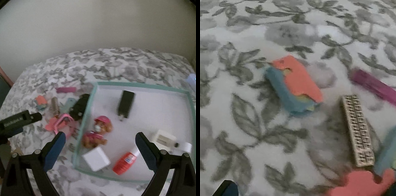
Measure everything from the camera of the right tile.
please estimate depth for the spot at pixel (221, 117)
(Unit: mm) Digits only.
193
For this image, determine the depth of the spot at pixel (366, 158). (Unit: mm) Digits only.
168
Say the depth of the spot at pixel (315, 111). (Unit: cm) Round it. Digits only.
20
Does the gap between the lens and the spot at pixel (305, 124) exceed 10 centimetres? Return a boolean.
True
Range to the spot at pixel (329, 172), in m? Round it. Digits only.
0.17
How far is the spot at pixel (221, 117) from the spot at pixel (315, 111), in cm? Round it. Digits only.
11
